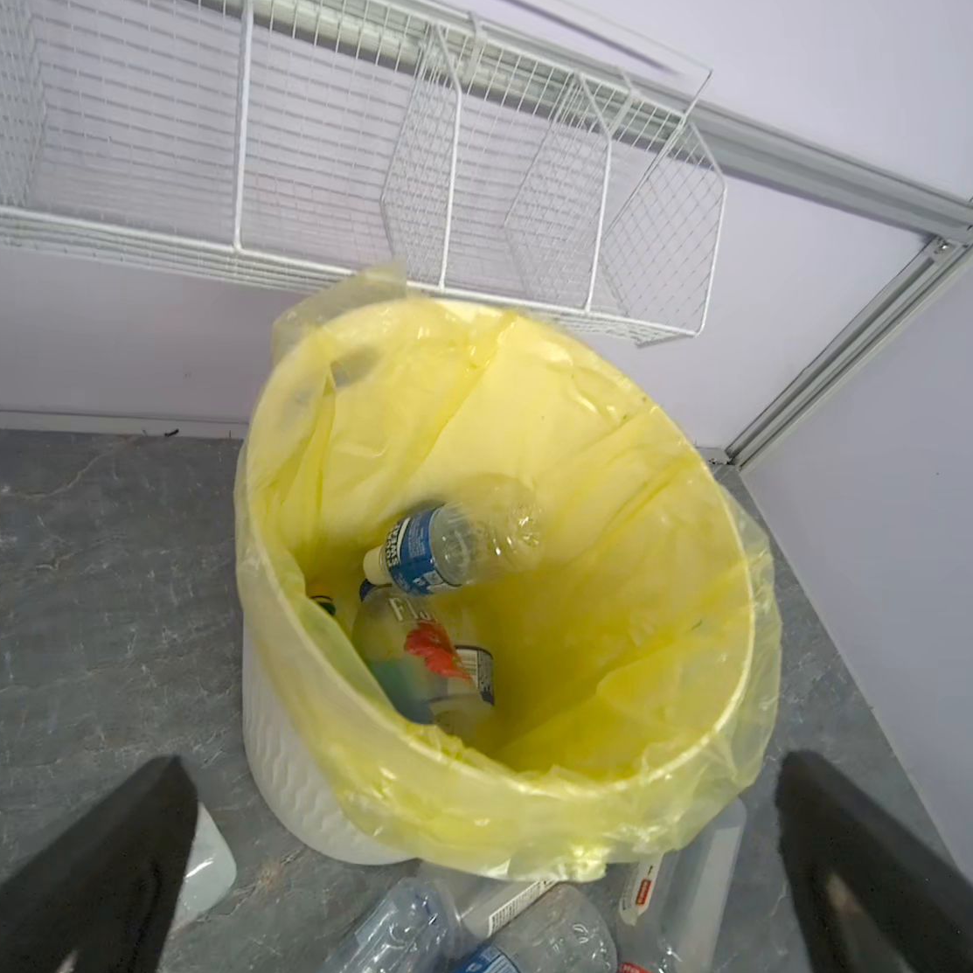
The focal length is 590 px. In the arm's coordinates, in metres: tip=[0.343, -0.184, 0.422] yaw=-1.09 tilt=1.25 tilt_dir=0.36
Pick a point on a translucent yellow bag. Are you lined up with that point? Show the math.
Translucent yellow bag: at (419, 393)
Going straight down, the gripper lands: below the picture
Offset right in the picture ≈ 0.025 m
Offset up in the picture ≈ 0.270 m
Picture right, in the arm's axes = (cos(yaw), sin(yaw)) = (cos(-1.09), sin(-1.09)) = (0.462, -0.887)
Picture up, in the arm's axes = (-sin(yaw), cos(yaw)) = (0.887, 0.462)
Move = offset right × picture right + offset up × picture up = 0.025 × (0.462, -0.887) + 0.270 × (0.887, 0.462) = (0.251, 0.103) m
New position = tip + move = (0.343, -0.184) + (0.251, 0.103) = (0.594, -0.081) m
Distance to move = √(0.251² + 0.103²) = 0.271 m
Lined up (within 0.02 m)? 0.271 ≥ 0.02, so no
